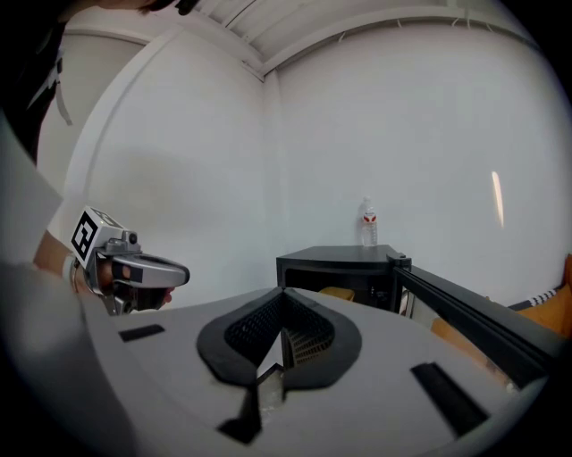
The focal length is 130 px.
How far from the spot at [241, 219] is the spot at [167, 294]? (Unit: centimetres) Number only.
61.7
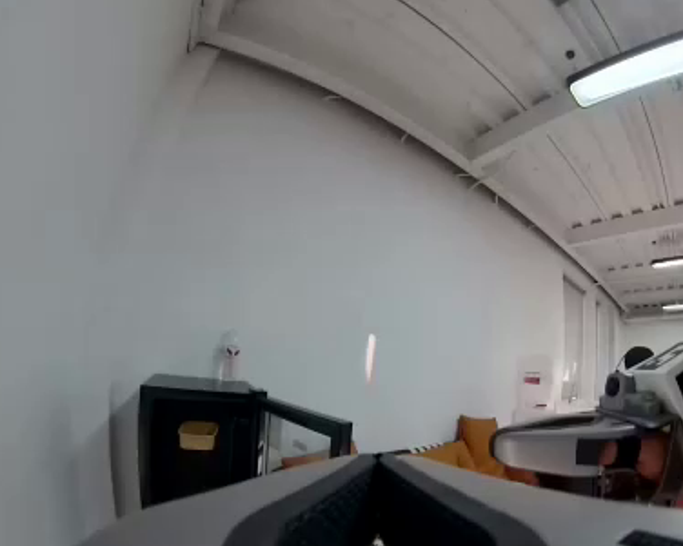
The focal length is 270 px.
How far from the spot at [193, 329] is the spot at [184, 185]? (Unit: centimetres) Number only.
66.0
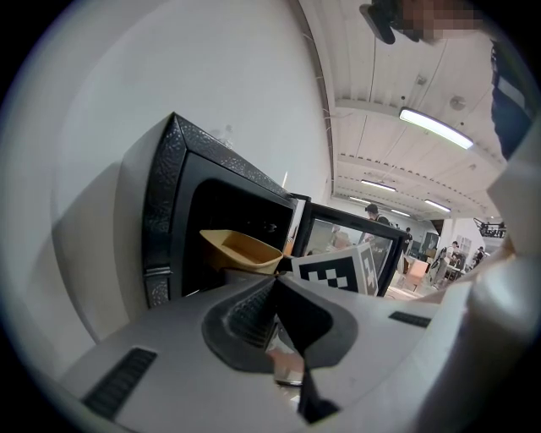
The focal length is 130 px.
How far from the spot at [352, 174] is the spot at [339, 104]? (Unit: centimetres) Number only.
317.9
